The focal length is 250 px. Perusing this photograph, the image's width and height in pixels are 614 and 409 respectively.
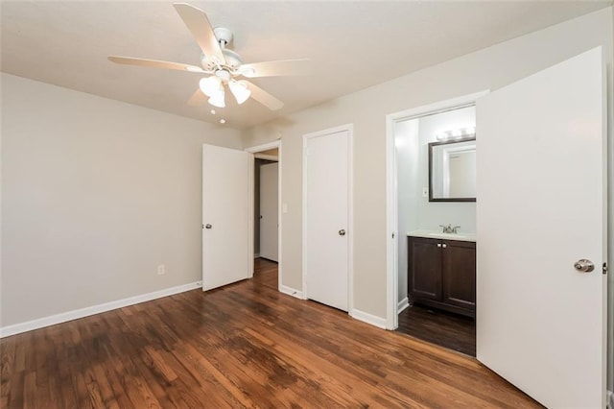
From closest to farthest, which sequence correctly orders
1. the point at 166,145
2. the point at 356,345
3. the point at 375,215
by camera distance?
the point at 356,345, the point at 375,215, the point at 166,145

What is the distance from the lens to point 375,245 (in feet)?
8.41

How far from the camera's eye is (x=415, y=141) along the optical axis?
129 inches

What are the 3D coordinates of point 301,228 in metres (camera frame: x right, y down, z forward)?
(-0.07, 0.31, 3.27)

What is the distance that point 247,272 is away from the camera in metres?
4.06

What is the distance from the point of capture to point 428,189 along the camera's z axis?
3.31 meters

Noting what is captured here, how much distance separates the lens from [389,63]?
2.14m

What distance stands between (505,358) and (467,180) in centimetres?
200

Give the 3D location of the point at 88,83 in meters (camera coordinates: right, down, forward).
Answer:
(-2.22, -1.23, 2.50)

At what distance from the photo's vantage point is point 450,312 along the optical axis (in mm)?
2783

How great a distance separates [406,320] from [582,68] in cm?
242

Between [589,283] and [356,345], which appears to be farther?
[356,345]

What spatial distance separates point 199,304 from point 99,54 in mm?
2693

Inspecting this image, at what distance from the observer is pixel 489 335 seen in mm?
1844

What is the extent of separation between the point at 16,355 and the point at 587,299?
404 centimetres

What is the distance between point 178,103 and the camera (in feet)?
9.90

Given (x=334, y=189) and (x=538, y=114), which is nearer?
(x=538, y=114)

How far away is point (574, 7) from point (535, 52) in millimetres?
266

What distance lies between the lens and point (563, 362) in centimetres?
143

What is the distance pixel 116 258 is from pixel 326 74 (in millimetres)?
3164

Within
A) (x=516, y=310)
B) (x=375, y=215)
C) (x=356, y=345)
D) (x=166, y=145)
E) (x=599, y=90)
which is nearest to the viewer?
(x=599, y=90)

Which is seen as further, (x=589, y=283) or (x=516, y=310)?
(x=516, y=310)

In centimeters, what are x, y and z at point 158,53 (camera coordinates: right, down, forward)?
(-119, -122, 198)
